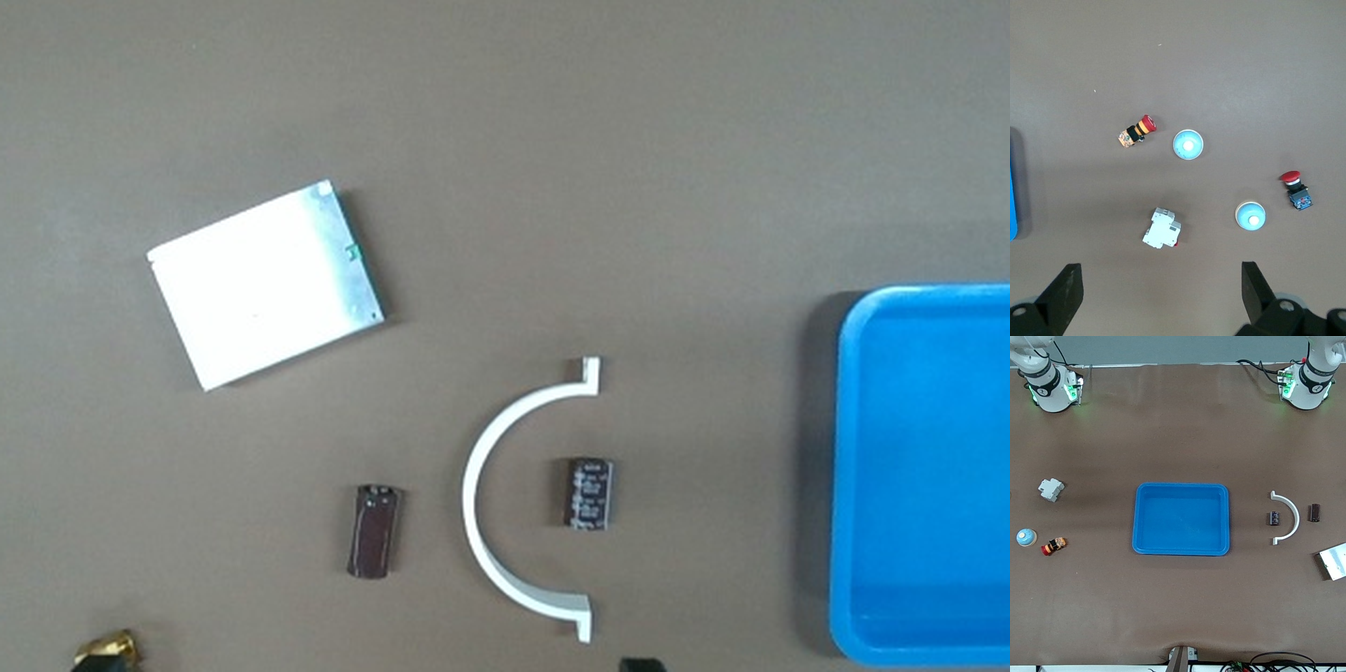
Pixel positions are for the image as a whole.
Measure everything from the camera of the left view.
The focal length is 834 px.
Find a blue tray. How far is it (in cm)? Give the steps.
Pixel: (869, 489)
Edges: (966, 285), (966, 664)
Span in the image = 664 - 285 = 379 px
Real span ≈ 26.3 cm
Distance = focal length * real span / span in the image = 834 * 26.3 / 379 = 57.9 cm
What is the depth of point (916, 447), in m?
0.58
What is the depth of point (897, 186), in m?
0.57
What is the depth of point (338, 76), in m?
0.56
